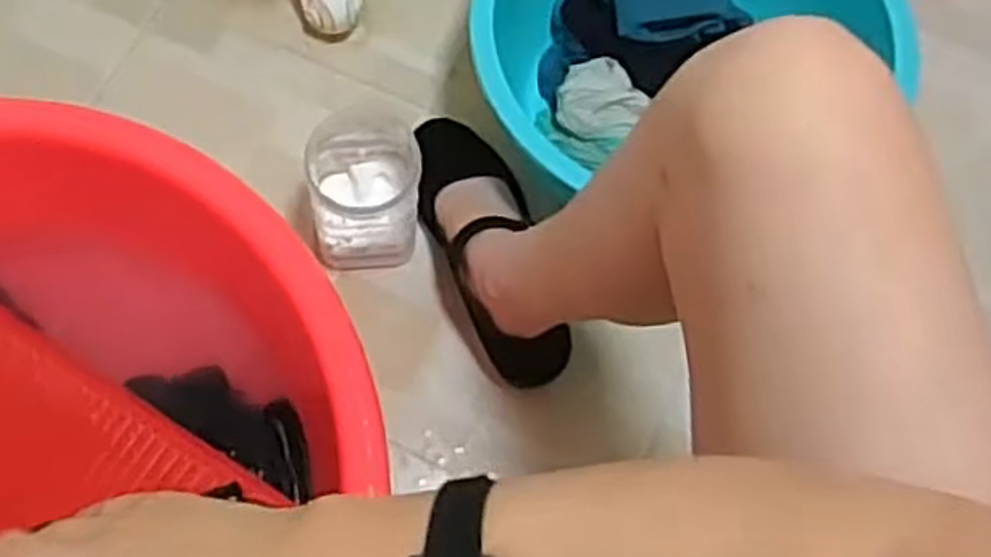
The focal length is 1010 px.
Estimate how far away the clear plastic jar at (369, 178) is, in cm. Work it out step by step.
Endpoints: (361, 106), (361, 270)
Physical span ≈ 13.9 cm
Apparent span = 270 − 106 = 164 px
Distance from the camera = focal length × physical span ÷ apparent span = 1010 × 13.9 ÷ 164 = 85.6 cm
